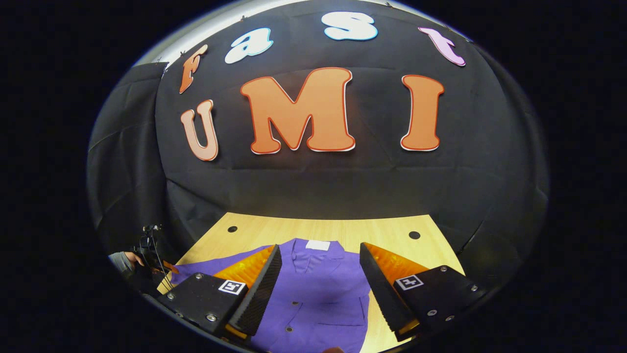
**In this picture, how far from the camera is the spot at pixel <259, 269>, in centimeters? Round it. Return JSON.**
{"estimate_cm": 10}

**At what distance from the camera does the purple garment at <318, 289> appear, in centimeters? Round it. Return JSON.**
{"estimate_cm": 36}

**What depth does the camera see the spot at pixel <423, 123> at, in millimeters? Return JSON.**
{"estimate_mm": 392}

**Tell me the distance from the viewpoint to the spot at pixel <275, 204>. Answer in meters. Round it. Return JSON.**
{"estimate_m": 0.70}

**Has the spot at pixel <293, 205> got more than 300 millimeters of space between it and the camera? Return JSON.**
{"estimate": true}

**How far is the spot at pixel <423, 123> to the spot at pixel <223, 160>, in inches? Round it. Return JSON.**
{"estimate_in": 31}

